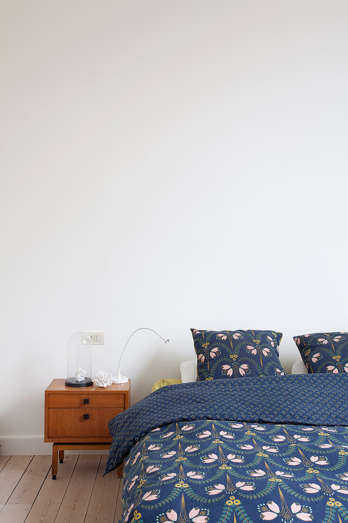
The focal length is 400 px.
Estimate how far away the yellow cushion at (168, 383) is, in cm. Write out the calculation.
Edge pixels: (151, 389), (181, 380)
Actual size ≈ 19.5 cm
Size in the image = sqrt((181 - 151)^2 + (389 - 380)^2) = 31 px
Depth = focal length * actual size / size in the image = 400 * 19.5 / 31 = 251.6 cm
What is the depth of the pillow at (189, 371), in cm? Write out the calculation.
Edge pixels: (188, 360), (188, 382)
Actual size ≈ 13.6 cm
Size in the image = 382 - 360 = 22 px
Depth = focal length * actual size / size in the image = 400 * 13.6 / 22 = 247.3 cm
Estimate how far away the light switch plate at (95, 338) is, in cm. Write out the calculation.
Edge pixels: (88, 334), (103, 334)
Actual size ≈ 10.0 cm
Size in the image = 103 - 88 = 15 px
Depth = focal length * actual size / size in the image = 400 * 10.0 / 15 = 266.7 cm
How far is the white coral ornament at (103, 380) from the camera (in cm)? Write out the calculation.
Edge pixels: (91, 378), (112, 378)
Actual size ≈ 12.4 cm
Size in the image = 112 - 91 = 21 px
Depth = focal length * actual size / size in the image = 400 * 12.4 / 21 = 236.2 cm
